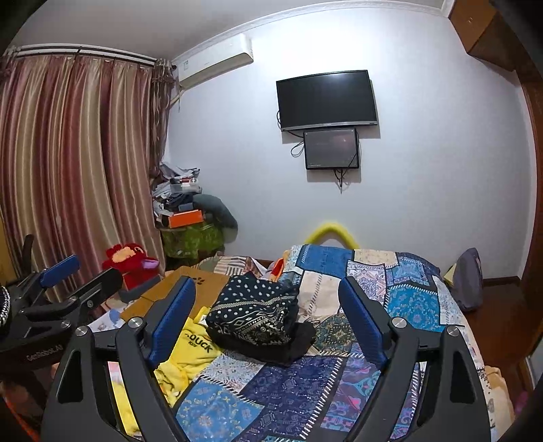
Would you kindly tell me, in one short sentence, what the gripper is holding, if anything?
The gripper's fingers are open and it isn't holding anything.
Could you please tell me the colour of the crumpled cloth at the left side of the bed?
Bright yellow
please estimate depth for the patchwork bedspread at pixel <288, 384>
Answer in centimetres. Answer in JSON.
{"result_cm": 35.9}
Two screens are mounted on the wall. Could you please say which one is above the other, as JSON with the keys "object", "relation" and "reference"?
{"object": "larger screen", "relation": "above", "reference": "smaller screen"}
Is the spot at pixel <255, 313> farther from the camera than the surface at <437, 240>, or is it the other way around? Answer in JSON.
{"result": "surface at <437, 240>"}
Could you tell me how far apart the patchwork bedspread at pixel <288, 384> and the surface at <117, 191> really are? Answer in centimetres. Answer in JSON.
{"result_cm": 186.8}
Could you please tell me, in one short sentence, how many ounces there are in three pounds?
There are 48 ounces in three pounds.
